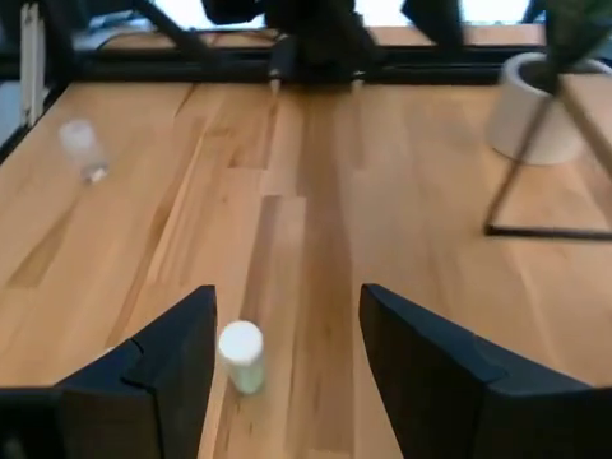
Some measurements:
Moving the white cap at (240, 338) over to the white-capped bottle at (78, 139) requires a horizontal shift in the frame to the left.
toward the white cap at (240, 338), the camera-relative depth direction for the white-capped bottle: closer
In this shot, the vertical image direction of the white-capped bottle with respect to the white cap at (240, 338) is up.
